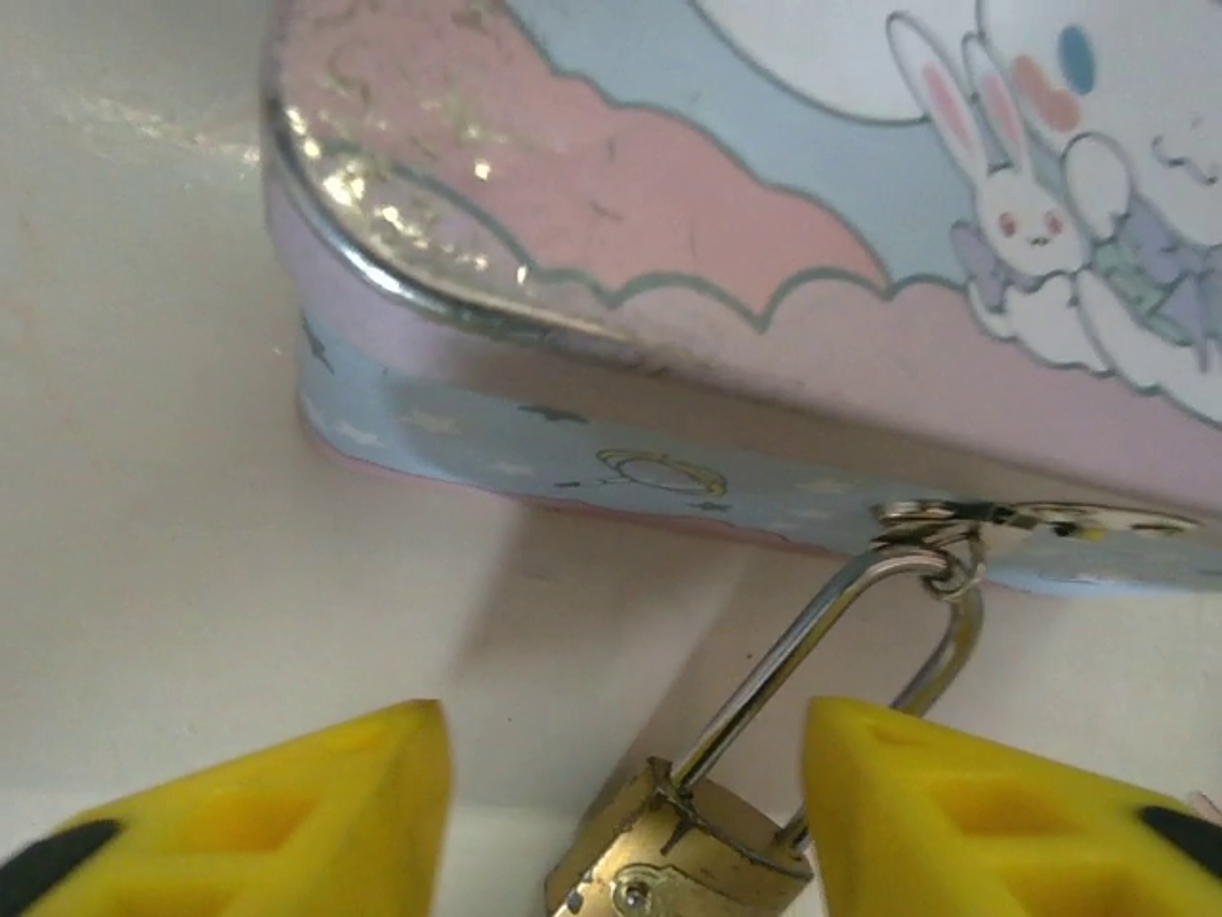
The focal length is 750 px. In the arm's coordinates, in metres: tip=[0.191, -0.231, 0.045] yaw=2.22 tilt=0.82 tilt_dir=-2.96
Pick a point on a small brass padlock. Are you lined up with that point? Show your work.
Small brass padlock: pixel (697, 866)
Spot straight below the gripper: (549, 715)
Offset right in the picture ≈ 0.016 m
Offset up in the picture ≈ -0.020 m
Picture right, in the arm's axes = (cos(yaw), sin(yaw)) = (cos(2.22), sin(2.22)) = (-0.605, 0.797)
Picture up, in the arm's axes = (-sin(yaw), cos(yaw)) = (-0.797, -0.605)
Move = offset right × picture right + offset up × picture up = 0.016 × (-0.605, 0.797) + (-0.020) × (-0.797, -0.605) = (0.006, 0.025) m
Goal = tip + move = (0.191, -0.231) + (0.006, 0.025) = (0.197, -0.206) m
Distance to move = √(0.006² + 0.025²) = 0.026 m
Lined up (within 0.02 m)? 0.026 ≥ 0.02, so no
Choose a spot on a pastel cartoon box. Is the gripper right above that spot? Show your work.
Pastel cartoon box: pixel (764, 211)
Spot straight below the gripper: (549, 715)
Offset right in the picture ≈ -0.012 m, ignoring height (the point only appears right of the landing spot because of the viewpoint)
Offset up in the picture ≈ 0.043 m
Picture right, in the arm's axes = (cos(yaw), sin(yaw)) = (cos(2.22), sin(2.22)) = (-0.605, 0.797)
Picture up, in the arm's axes = (-sin(yaw), cos(yaw)) = (-0.797, -0.605)
Move = offset right × picture right + offset up × picture up = -0.012 × (-0.605, 0.797) + 0.043 × (-0.797, -0.605) = (-0.027, -0.036) m
Goal = tip + move = (0.191, -0.231) + (-0.027, -0.036) = (0.164, -0.267) m
Distance to move = √((-0.027)² + (-0.036)²) = 0.045 m
Lined up (within 0.02 m)? 0.045 ≥ 0.02, so no
